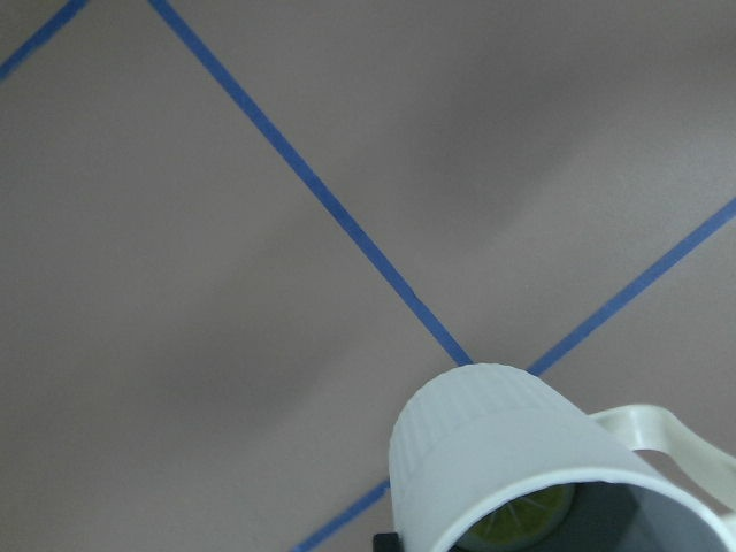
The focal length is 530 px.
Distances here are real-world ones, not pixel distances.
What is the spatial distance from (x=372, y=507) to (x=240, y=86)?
0.314 meters

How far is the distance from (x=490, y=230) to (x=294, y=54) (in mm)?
180

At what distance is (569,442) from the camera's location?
14.3cm

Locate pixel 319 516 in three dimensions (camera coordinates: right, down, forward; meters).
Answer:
(-0.037, 0.176, 0.395)

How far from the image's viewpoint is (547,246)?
37.3 cm

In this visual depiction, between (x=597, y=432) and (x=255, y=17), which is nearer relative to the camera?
(x=597, y=432)

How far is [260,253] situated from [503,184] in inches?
6.91

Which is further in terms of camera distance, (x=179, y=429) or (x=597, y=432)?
(x=179, y=429)

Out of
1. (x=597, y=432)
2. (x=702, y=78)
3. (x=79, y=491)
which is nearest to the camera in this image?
(x=597, y=432)

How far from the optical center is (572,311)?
1.239 ft

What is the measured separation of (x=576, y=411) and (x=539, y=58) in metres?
0.279

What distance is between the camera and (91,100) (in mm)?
367

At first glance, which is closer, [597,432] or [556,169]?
[597,432]

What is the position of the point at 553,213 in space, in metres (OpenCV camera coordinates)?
(0.128, -0.046, 0.371)

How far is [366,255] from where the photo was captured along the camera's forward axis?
0.376 m

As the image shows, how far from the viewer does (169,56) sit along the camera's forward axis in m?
0.364

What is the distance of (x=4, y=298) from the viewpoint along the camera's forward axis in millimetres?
381

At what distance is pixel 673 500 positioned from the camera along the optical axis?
15.6 centimetres

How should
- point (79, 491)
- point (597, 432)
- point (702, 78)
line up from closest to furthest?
1. point (597, 432)
2. point (702, 78)
3. point (79, 491)

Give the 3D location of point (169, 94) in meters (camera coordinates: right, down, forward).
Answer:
(-0.136, -0.126, 0.366)

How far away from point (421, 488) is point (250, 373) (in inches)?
10.26

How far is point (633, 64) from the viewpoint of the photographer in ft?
1.181

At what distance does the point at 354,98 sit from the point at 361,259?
110mm
